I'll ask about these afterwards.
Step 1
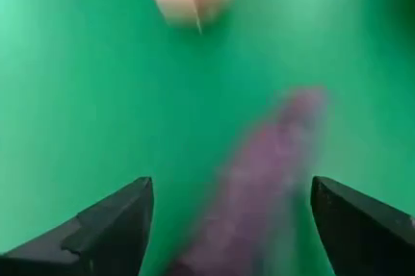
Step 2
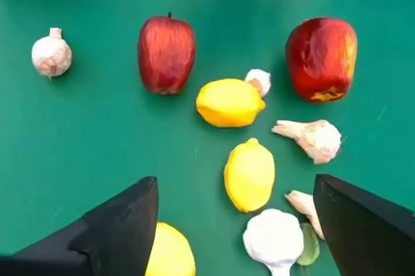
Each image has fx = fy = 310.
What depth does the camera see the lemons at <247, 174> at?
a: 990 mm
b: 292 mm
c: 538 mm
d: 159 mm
b: 292 mm
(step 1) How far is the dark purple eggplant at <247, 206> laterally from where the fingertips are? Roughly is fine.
Right by 7 mm
